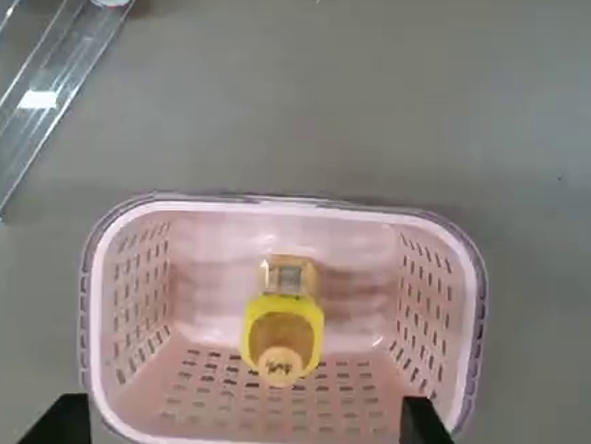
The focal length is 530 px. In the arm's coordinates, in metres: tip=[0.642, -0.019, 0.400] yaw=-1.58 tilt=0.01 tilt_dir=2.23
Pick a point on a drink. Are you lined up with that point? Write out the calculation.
Drink: pixel (281, 321)
Where the gripper would land: (277, 230)
Offset right in the picture ≈ 0.006 m
Offset up in the picture ≈ -0.043 m
Picture right, in the arm's axes = (cos(yaw), sin(yaw)) = (cos(-1.58), sin(-1.58)) = (-0.009, -1.000)
Picture up, in the arm's axes = (-sin(yaw), cos(yaw)) = (1.000, -0.009)
Move = offset right × picture right + offset up × picture up = 0.006 × (-0.009, -1.000) + (-0.043) × (1.000, -0.009) = (-0.043, -0.006) m
Goal = tip + move = (0.642, -0.019) + (-0.043, -0.006) = (0.599, -0.025) m
Length of the move = √((-0.043)² + (-0.006)²) = 0.043 m
Lined up (within 0.02 m)? 0.043 ≥ 0.02, so no
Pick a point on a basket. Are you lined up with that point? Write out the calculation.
Basket: pixel (281, 422)
Where the gripper would land: (277, 230)
Offset right in the picture ≈ 0.006 m
Offset up in the picture ≈ -0.148 m
Picture right, in the arm's axes = (cos(yaw), sin(yaw)) = (cos(-1.58), sin(-1.58)) = (-0.009, -1.000)
Picture up, in the arm's axes = (-sin(yaw), cos(yaw)) = (1.000, -0.009)
Move = offset right × picture right + offset up × picture up = 0.006 × (-0.009, -1.000) + (-0.148) × (1.000, -0.009) = (-0.148, -0.005) m
Goal = tip + move = (0.642, -0.019) + (-0.148, -0.005) = (0.494, -0.024) m
Length of the move = √((-0.148)² + (-0.005)²) = 0.148 m
Lined up (within 0.02 m)? 0.148 ≥ 0.02, so no
